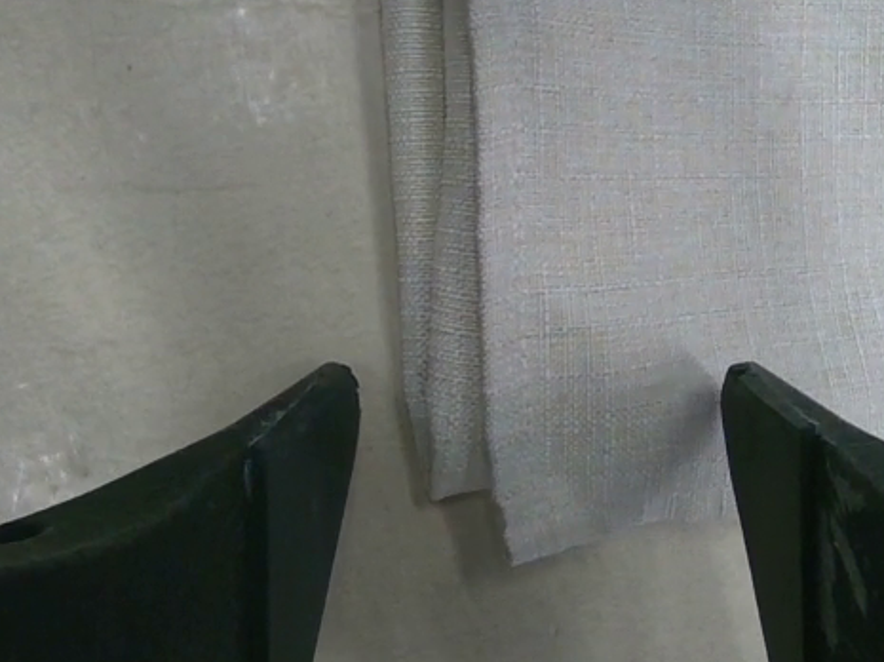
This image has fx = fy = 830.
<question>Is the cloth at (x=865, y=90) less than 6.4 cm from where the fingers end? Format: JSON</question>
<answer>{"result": false}</answer>
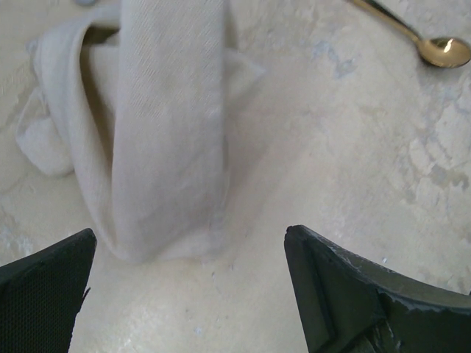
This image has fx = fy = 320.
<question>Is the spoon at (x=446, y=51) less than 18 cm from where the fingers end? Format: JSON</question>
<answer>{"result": false}</answer>
